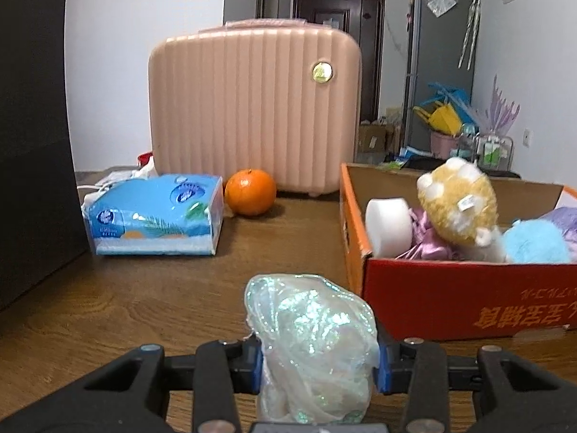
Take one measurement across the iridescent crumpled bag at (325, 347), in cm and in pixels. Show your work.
Real size ≈ 3.8 cm
Edges: (261, 350), (378, 346)
Apparent size = sqrt((378 - 261)^2 + (350 - 346)^2) = 117 px
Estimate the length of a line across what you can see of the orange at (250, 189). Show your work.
Real size ≈ 6.0 cm
Edges: (250, 168), (250, 217)
Apparent size = 217 - 168 = 49 px
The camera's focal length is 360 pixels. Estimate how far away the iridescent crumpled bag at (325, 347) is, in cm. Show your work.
Depth = focal length * real size / apparent size = 360 * 3.8 / 117 = 11.7 cm
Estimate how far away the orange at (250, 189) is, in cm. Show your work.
Depth = focal length * real size / apparent size = 360 * 6.0 / 49 = 44.1 cm
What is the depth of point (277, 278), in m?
0.126
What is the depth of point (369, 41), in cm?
412.2
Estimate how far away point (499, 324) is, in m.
0.242
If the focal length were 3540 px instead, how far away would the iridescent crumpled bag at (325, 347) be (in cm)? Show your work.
Depth = focal length * real size / apparent size = 3540 * 3.8 / 117 = 115.0 cm
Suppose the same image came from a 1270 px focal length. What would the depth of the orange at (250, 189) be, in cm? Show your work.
Depth = focal length * real size / apparent size = 1270 * 6.0 / 49 = 155.5 cm
